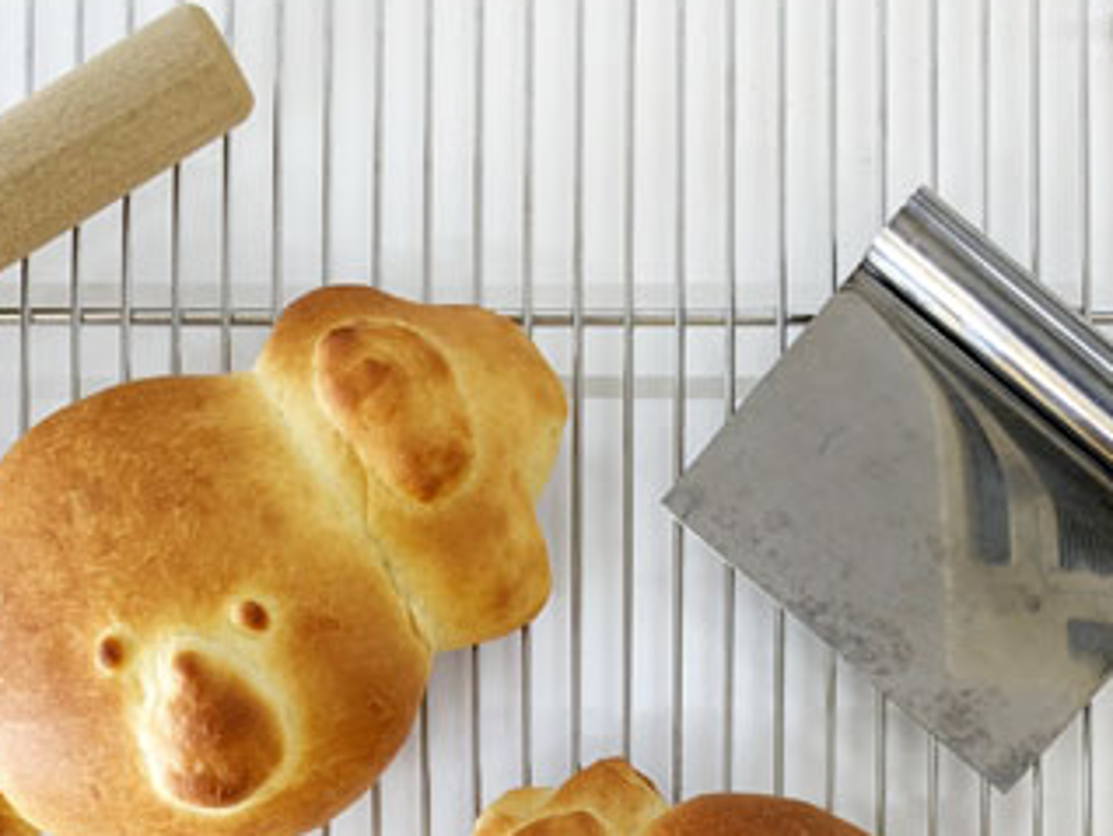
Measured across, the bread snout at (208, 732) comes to 39 millimetres.
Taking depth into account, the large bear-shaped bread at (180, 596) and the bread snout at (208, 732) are 43 millimetres apart.
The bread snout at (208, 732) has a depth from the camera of 749 millimetres.
